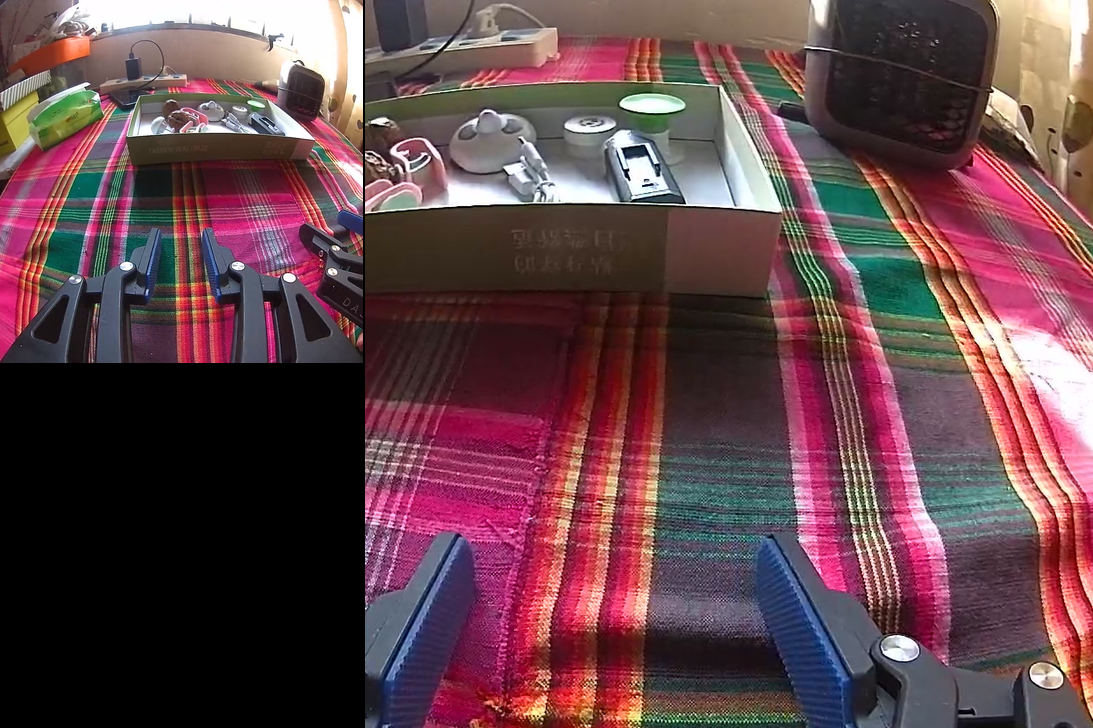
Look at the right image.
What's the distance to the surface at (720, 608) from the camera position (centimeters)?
11.3
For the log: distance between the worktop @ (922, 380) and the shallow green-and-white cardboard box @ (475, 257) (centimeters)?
15.6
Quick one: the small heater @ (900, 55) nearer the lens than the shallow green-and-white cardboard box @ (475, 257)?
no
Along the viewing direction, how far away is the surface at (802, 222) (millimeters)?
241
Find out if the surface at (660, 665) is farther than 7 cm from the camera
yes
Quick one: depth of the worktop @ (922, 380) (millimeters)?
178
